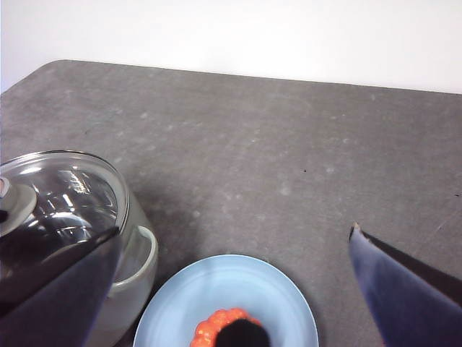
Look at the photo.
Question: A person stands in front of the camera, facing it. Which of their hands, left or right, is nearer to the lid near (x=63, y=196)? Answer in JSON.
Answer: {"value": "right"}

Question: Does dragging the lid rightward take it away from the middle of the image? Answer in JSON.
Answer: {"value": "no"}

